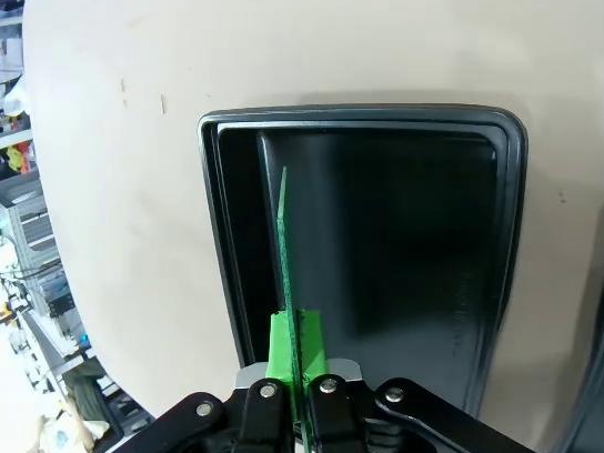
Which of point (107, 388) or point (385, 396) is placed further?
point (107, 388)

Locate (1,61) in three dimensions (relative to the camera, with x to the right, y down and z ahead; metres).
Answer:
(-2.927, -1.603, 2.873)

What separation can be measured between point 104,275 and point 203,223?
0.231m

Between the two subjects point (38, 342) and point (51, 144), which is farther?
point (38, 342)

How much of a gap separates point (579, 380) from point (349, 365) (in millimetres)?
105

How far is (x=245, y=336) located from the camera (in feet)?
0.704

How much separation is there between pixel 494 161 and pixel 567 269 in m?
0.050

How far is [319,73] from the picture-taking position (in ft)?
0.550

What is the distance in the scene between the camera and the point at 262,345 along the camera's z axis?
0.723 feet

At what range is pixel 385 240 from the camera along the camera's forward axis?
0.172m

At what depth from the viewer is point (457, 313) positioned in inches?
6.31

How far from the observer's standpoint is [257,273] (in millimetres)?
208

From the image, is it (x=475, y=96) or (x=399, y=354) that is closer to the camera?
(x=475, y=96)

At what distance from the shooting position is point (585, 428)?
0.131 metres

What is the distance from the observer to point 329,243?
192 mm

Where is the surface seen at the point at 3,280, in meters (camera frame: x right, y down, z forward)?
(-1.789, 0.308, 1.922)
